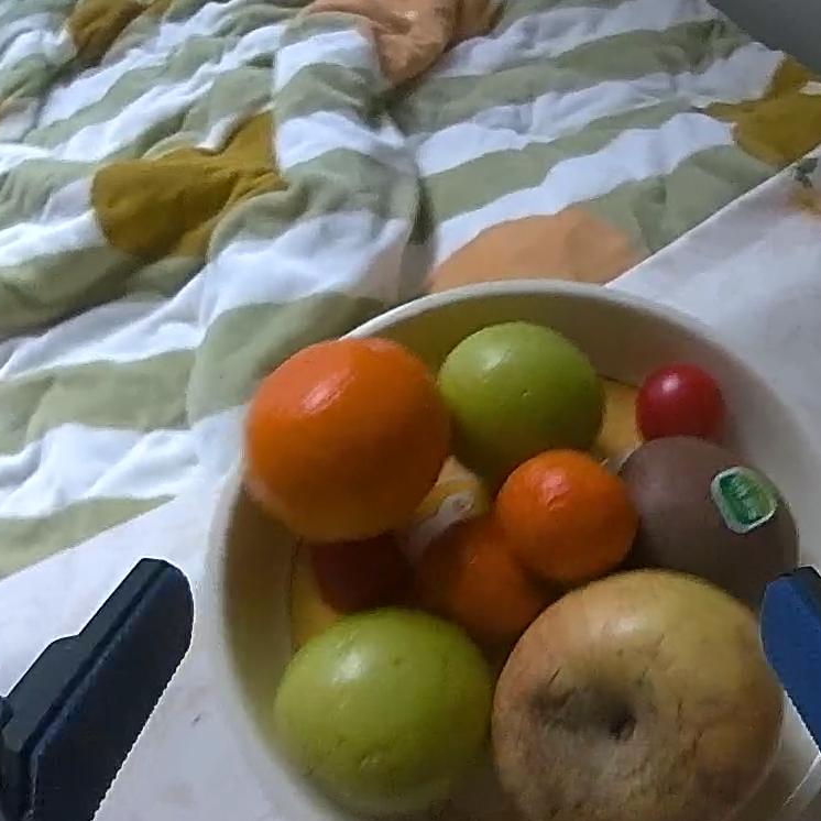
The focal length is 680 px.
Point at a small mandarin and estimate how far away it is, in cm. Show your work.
Pixel: (562, 513)
Endpoints: (507, 541), (627, 490)
Span in the image = sqrt((627 - 507)^2 + (541 - 490)^2) = 130 px
Real span: about 3.3 cm
Depth = focal length * real span / span in the image = 680 * 3.3 / 130 = 17.3 cm
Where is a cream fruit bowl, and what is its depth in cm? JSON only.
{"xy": [816, 461], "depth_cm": 20.2}
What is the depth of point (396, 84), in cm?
64.4
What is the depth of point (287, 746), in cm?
14.7
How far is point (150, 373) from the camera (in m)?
0.457
